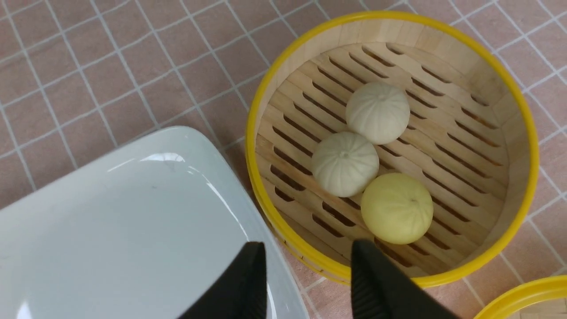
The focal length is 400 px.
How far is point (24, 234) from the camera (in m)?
0.345
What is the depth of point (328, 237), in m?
0.325
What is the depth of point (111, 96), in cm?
39.7
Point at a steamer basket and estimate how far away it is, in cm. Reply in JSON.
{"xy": [465, 147], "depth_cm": 34.6}
